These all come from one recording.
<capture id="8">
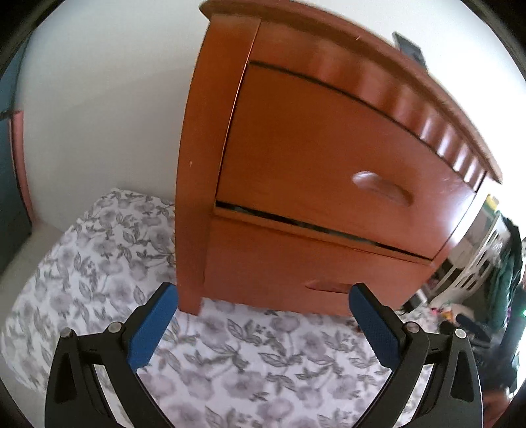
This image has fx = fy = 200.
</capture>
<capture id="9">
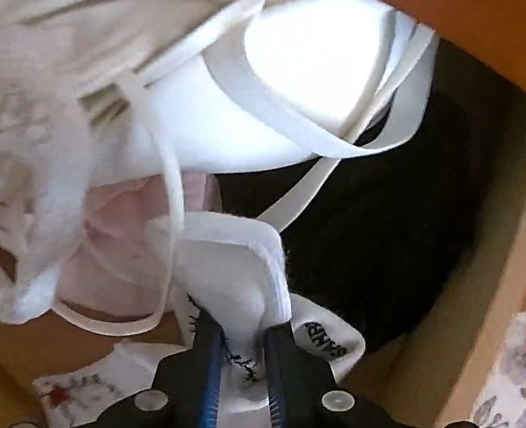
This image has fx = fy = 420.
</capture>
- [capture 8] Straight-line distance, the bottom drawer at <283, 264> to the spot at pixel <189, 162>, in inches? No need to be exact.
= 6
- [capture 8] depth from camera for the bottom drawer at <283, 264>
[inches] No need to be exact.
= 10
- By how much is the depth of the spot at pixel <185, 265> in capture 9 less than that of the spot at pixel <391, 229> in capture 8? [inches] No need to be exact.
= 5
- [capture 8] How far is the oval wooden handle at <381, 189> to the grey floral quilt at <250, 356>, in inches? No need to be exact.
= 14
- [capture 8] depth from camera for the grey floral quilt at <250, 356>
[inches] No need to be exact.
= 13
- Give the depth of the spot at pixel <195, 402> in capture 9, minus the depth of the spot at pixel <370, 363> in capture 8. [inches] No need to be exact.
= -10
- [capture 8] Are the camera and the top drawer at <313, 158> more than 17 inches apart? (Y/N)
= N
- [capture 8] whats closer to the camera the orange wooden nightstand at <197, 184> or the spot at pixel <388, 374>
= orange wooden nightstand at <197, 184>
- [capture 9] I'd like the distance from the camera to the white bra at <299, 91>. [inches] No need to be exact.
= 5
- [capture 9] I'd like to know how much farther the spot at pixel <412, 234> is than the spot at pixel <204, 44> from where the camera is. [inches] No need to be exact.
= 3
